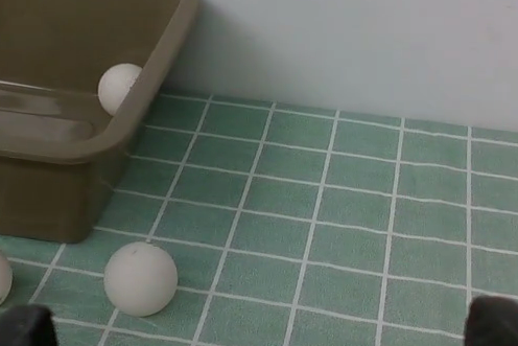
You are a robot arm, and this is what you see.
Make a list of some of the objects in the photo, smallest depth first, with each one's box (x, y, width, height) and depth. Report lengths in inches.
white ball: [104, 243, 74, 74], 19.9 in
white ball: [97, 63, 44, 52], 25.9 in

